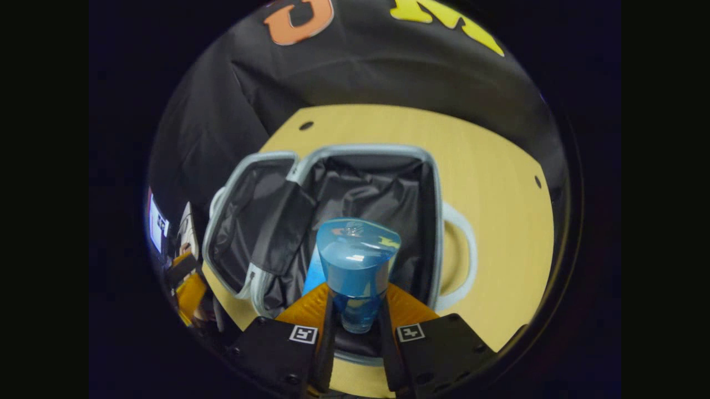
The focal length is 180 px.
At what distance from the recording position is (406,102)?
19.73 inches

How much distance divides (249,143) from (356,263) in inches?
30.66

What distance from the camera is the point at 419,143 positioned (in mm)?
399

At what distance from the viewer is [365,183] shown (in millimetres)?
331

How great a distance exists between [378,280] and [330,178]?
0.291 metres

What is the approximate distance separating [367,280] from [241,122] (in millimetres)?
758

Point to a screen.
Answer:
[156, 221]

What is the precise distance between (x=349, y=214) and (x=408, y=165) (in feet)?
0.471

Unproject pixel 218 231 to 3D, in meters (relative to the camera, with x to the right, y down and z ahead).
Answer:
(-0.276, 0.036, 0.307)

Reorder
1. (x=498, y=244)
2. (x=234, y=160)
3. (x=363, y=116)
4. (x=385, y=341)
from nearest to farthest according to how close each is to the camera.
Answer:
(x=385, y=341) < (x=498, y=244) < (x=363, y=116) < (x=234, y=160)

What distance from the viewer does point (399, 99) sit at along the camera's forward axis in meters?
0.499

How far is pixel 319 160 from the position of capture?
31.8 cm

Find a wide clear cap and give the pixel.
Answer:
(355, 260)

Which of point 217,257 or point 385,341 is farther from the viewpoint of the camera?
point 217,257

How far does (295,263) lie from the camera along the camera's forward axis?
28.3cm

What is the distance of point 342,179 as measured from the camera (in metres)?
0.340

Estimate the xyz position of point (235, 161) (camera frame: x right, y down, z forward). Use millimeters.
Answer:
(-532, -287, 683)

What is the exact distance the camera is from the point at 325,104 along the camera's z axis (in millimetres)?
525

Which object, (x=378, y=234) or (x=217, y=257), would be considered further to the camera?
(x=217, y=257)
